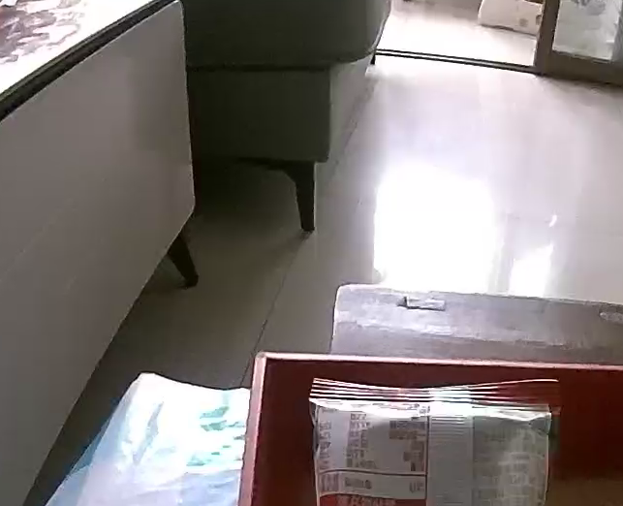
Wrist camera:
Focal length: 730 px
Let me check the distance from the point at (x=372, y=402) to the point at (x=115, y=155). Answer in a sentence. -> In the real scene, the point at (x=372, y=402) and the point at (x=115, y=155) are separated by 543 mm, point to point.
So how far away from us is the point at (x=207, y=37) in this picture? Answer in a sentence. -> The point at (x=207, y=37) has a depth from the camera of 871 mm.
Find out if the point at (x=115, y=155) is farther than 900 mm from the camera
Return a boolean. -> False
